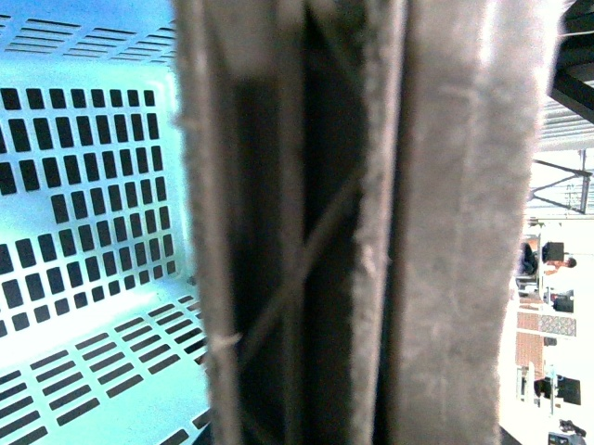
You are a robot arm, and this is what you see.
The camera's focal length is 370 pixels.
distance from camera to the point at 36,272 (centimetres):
27.2
